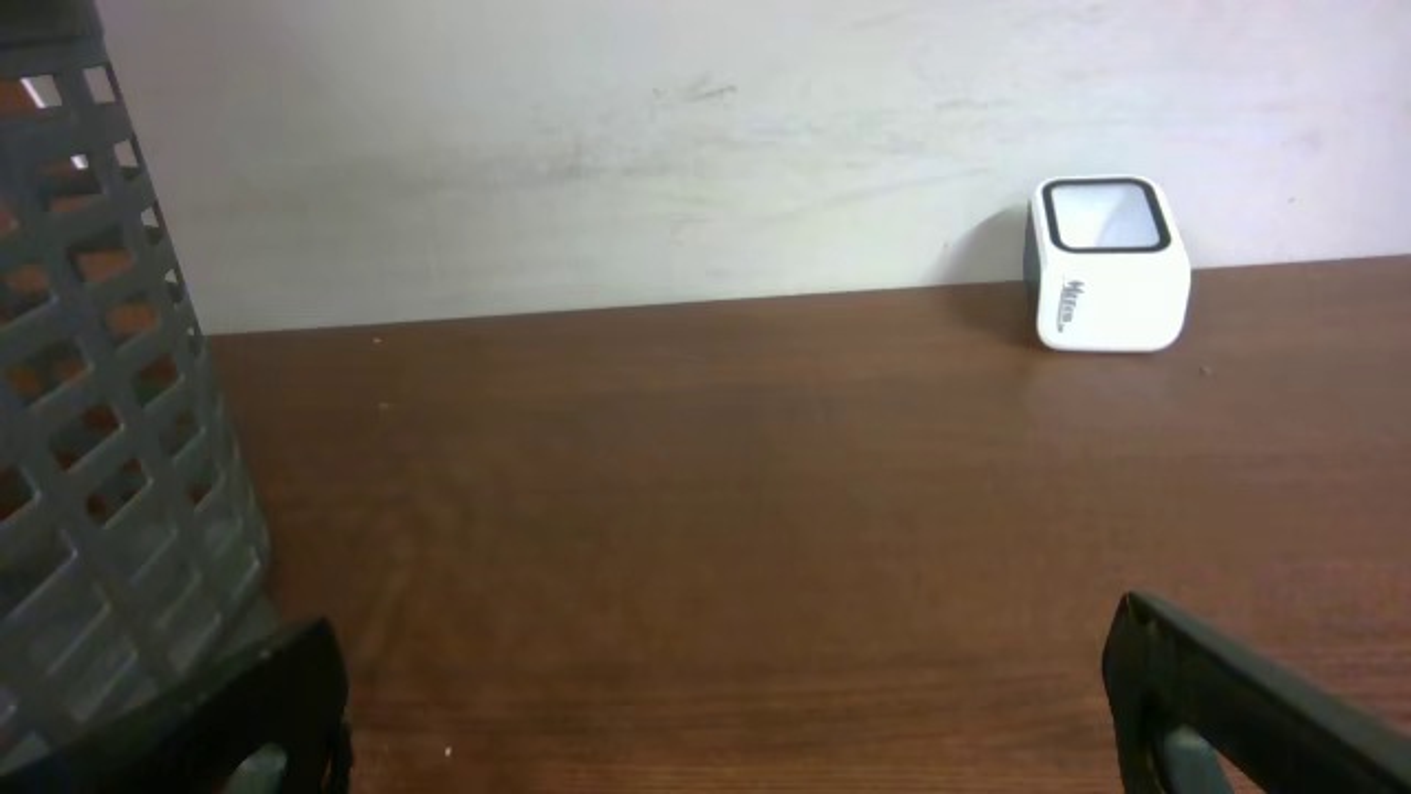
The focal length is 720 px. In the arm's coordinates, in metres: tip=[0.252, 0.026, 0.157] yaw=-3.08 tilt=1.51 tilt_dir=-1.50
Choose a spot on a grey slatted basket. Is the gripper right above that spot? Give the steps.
Grey slatted basket: pixel (135, 541)
Going straight down, the gripper lands: below the image
Error right in the image ≈ -0.199 m
Error up in the image ≈ 0.114 m
Image right, in the arm's axes = (cos(yaw), sin(yaw)) = (cos(-3.08), sin(-3.08)) = (-0.998, -0.062)
Image up, in the arm's axes = (-sin(yaw), cos(yaw)) = (0.062, -0.998)
Move = error right * image right + error up * image up = -0.199 * (-0.998, -0.062) + 0.114 * (0.062, -0.998) = (0.206, -0.101) m
Target = tip + move = (0.252, 0.026) + (0.206, -0.101) = (0.458, -0.075) m
Distance to move = sqrt(0.206^2 + (-0.101)^2) = 0.229 m
Lined up (within 0.02 m)? 0.229 >= 0.02, so no
